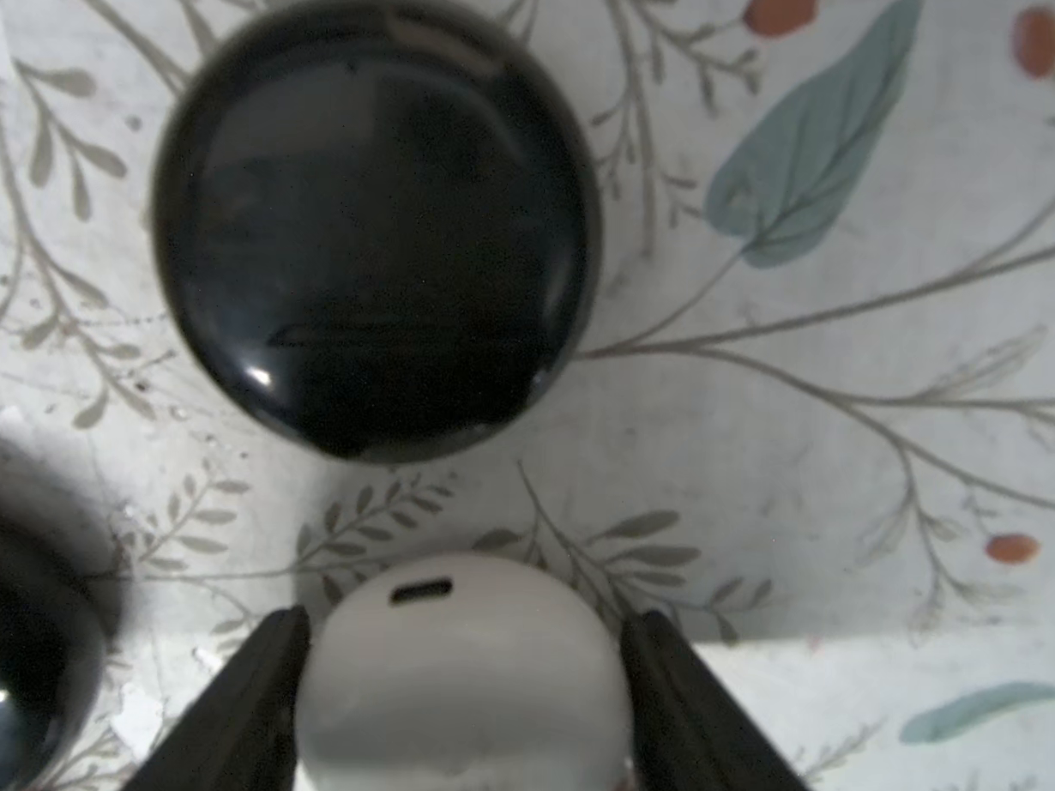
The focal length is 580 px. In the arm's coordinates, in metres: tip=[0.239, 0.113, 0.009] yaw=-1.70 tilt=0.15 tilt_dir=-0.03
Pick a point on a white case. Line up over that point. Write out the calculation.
White case: pixel (455, 709)
Spot straight below the gripper: (474, 641)
Error right in the picture ≈ -0.003 m
Error up in the picture ≈ 0.007 m (as if seen from straight overhead; perspective puts the point's pixel below the landing spot)
Picture right, in the arm's axes = (cos(yaw), sin(yaw)) = (cos(-1.70), sin(-1.70)) = (-0.129, -0.992)
Picture up, in the arm's axes = (-sin(yaw), cos(yaw)) = (0.992, -0.129)
Move = error right * picture right + error up * picture up = -0.003 * (-0.129, -0.992) + 0.007 * (0.992, -0.129) = (0.007, 0.002) m
New position = tip + move = (0.239, 0.113) + (0.007, 0.002) = (0.246, 0.115) m
Length of the move = sqrt(0.007^2 + 0.002^2) = 0.007 m
Lined up to begin with (within 0.02 m)? 0.007 < 0.02, so yes
